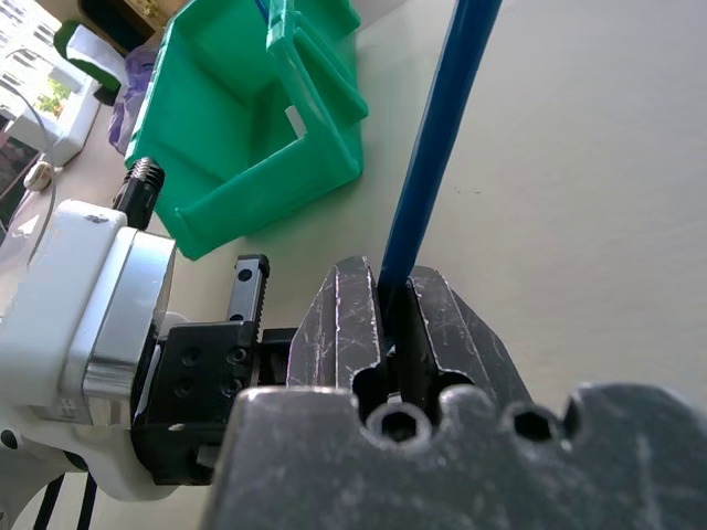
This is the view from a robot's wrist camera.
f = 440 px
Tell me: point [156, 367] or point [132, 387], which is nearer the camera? point [132, 387]
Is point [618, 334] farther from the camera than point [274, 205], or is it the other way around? point [274, 205]
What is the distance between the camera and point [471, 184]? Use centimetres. 19.4
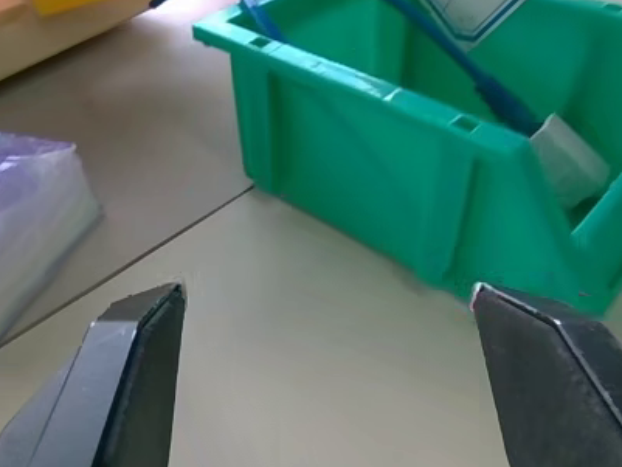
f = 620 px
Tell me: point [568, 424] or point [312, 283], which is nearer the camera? point [568, 424]
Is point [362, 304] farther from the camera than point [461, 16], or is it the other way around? point [461, 16]
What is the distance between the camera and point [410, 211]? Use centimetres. 24.0
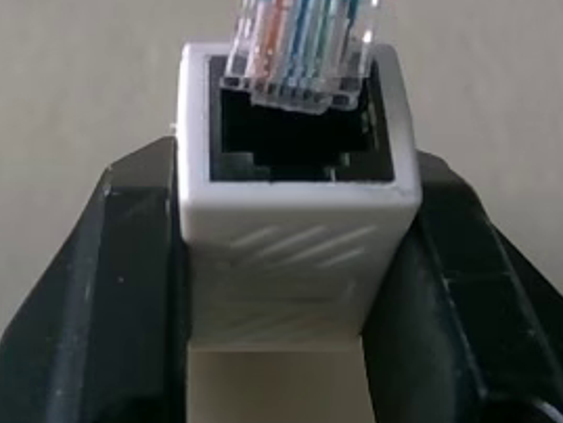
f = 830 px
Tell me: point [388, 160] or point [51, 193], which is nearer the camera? point [388, 160]
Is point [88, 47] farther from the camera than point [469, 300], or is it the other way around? point [88, 47]
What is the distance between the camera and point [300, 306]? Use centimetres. 8.4
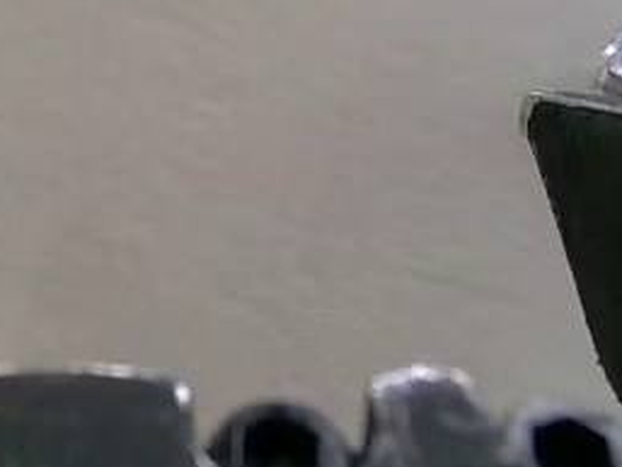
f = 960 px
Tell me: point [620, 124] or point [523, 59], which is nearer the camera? point [620, 124]
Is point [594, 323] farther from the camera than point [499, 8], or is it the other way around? point [499, 8]
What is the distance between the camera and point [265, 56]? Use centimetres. 16.4
